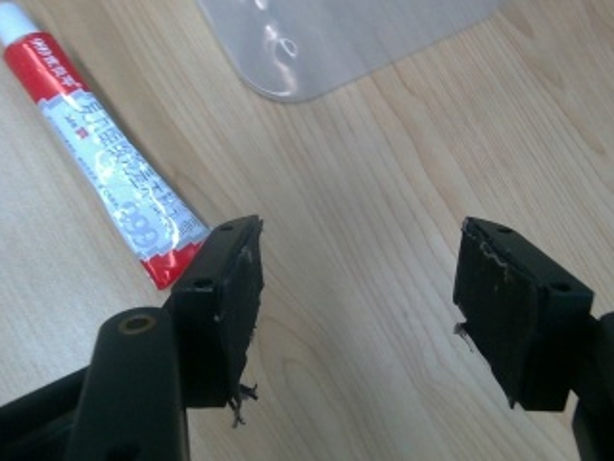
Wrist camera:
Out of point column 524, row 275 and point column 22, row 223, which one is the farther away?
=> The farther one is point column 22, row 223.
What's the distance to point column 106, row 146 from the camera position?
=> It's roughly 16.8 cm from the lens.
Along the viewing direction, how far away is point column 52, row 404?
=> I'd say 6.5 cm.
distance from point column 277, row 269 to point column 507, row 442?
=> That's roughly 14.7 cm.
